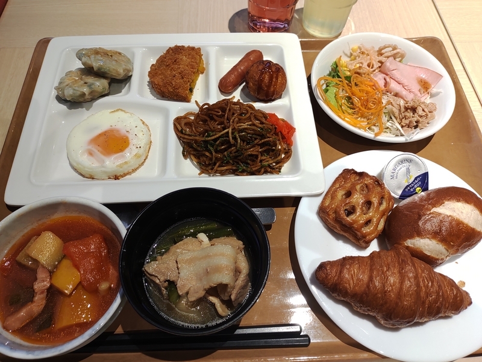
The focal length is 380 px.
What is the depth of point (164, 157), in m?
0.394
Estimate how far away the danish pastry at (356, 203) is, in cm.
34.4
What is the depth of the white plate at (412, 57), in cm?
42.2
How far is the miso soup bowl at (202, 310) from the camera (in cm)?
30.7
